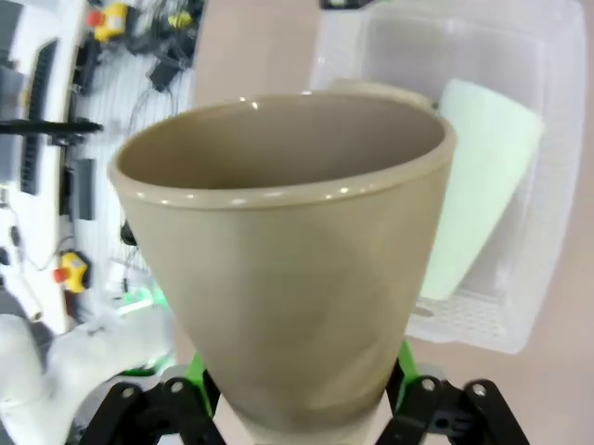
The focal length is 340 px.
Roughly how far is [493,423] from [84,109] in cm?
92.9

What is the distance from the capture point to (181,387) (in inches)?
3.67

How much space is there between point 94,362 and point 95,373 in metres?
0.023

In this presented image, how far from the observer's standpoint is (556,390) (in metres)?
0.260

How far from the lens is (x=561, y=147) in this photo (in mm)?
235

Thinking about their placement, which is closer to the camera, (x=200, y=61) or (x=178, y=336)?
(x=200, y=61)

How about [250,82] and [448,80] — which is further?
[250,82]

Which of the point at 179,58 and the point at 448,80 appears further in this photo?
the point at 179,58

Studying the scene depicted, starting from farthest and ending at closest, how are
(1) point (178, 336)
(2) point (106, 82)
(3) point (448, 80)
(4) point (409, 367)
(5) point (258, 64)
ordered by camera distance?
(2) point (106, 82) → (1) point (178, 336) → (5) point (258, 64) → (3) point (448, 80) → (4) point (409, 367)

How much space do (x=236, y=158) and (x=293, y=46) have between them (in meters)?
0.268

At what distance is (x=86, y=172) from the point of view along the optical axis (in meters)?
0.689

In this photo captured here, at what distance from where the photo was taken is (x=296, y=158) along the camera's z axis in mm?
124

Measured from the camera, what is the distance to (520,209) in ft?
0.858

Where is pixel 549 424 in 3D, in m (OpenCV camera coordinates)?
(0.290, 0.219, 0.264)

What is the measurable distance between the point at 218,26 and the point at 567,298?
0.494 m

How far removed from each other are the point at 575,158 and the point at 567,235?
0.072 m

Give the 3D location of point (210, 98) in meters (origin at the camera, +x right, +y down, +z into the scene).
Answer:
(-0.105, -0.162, 0.373)

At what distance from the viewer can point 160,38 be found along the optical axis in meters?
0.528

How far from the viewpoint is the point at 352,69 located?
0.997ft

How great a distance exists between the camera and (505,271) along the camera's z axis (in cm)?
27.4

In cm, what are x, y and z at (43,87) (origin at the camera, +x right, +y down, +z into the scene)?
(-69.4, -40.0, 66.7)

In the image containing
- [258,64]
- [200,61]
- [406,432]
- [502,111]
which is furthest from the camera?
[200,61]

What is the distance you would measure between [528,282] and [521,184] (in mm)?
92
